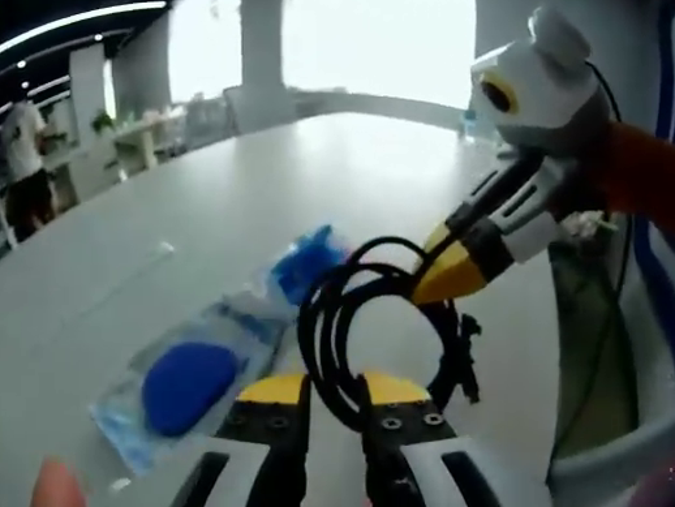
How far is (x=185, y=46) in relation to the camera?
2.635 metres

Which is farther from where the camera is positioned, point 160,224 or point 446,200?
point 446,200

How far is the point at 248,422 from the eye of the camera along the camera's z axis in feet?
0.220

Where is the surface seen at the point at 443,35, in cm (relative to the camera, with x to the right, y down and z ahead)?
(80.1, -162.6, 147.6)

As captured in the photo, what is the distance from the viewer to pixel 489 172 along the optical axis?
0.574 ft

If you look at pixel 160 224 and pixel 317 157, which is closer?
pixel 160 224

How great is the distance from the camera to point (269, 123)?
130.1 centimetres

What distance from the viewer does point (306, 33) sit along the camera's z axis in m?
1.969

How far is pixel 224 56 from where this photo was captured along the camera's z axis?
2.525 m

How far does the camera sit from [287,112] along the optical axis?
1.415 m

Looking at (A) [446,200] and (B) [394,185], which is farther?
(B) [394,185]

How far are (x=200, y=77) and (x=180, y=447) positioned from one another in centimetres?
406.4

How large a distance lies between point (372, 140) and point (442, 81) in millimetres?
1266

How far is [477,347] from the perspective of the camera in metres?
0.268

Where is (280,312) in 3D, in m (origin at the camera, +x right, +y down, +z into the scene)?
(-0.059, 0.061, 0.282)

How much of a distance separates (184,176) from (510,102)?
2.630 ft

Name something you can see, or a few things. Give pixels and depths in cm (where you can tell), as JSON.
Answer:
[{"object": "white table", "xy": [295, 175], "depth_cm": 67.2}, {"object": "clear bag", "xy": [184, 389]}, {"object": "blue packet", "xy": [301, 265], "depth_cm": 34.2}]

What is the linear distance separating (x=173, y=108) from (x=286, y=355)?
139.32 inches
